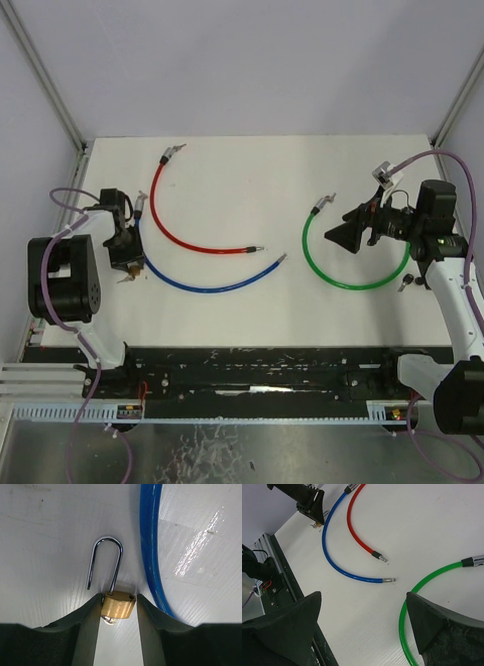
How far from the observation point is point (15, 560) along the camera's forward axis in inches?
4.92

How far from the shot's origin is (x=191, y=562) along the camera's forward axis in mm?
129

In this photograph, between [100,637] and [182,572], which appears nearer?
[182,572]

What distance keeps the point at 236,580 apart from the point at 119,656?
19.4cm

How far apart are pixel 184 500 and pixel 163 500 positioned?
14 millimetres

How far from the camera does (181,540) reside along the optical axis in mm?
116

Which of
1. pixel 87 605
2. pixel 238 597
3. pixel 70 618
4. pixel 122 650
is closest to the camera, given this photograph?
pixel 70 618

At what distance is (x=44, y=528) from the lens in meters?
0.109

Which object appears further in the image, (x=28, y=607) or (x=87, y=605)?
(x=28, y=607)

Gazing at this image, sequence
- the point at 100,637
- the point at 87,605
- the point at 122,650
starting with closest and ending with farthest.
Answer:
the point at 87,605, the point at 100,637, the point at 122,650

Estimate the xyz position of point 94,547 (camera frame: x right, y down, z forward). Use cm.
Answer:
(-2.1, -2.2, 11.7)

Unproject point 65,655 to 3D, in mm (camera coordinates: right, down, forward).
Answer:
(-22, 33, 59)

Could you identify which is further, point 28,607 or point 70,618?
point 28,607

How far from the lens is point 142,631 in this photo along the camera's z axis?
112 millimetres

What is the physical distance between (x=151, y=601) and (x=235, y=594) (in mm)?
89

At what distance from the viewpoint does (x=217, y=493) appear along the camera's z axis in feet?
0.316

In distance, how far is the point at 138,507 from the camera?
100 millimetres

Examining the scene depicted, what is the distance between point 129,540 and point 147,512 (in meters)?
0.026

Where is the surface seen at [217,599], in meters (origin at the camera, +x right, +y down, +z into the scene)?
(0.105, 0.026, 0.157)

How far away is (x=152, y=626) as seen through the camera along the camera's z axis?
0.075m

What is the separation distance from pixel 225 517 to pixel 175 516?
3.7 centimetres

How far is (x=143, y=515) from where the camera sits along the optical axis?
0.318 feet
